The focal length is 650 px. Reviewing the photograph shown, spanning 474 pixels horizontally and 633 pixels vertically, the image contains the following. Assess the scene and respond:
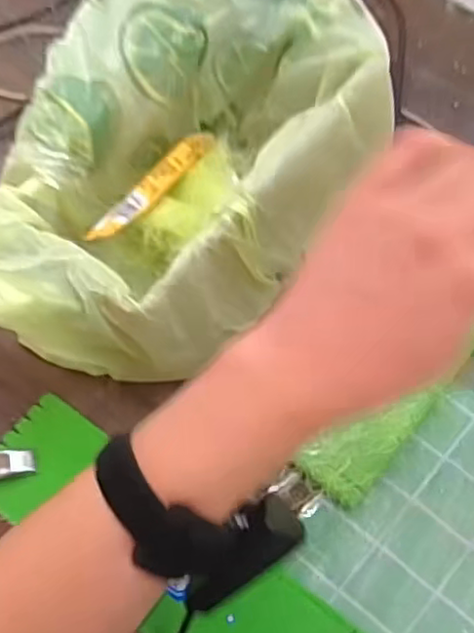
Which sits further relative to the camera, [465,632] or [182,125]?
[182,125]

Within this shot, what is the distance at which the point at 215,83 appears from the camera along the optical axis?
48.6 cm

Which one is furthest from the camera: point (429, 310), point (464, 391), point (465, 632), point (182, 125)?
point (182, 125)

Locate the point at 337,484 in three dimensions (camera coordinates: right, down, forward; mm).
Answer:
(65, 109, 403)

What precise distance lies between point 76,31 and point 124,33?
0.127 feet

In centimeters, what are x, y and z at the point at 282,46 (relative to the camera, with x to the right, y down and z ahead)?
(3.4, -18.6, 48.4)

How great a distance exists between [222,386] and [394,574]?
0.635ft

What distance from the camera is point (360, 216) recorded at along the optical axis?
0.930 feet

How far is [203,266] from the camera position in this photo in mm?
402

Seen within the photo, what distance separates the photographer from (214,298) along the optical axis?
41.3 centimetres

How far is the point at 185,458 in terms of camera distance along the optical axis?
11.09 inches

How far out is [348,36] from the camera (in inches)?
17.80

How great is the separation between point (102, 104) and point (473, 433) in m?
0.326

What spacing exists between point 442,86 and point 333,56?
0.609 feet

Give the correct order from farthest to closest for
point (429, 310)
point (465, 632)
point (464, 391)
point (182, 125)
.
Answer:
point (182, 125) > point (464, 391) > point (465, 632) > point (429, 310)

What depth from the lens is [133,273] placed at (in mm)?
413

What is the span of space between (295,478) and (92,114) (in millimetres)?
269

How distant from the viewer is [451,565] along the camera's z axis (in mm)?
382

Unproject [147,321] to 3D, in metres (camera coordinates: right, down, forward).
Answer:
(-0.053, 0.005, 0.399)

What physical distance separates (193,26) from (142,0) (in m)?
0.036

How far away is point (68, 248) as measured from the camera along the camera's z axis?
0.406 meters

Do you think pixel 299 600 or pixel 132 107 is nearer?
pixel 299 600

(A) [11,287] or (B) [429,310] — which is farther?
(A) [11,287]
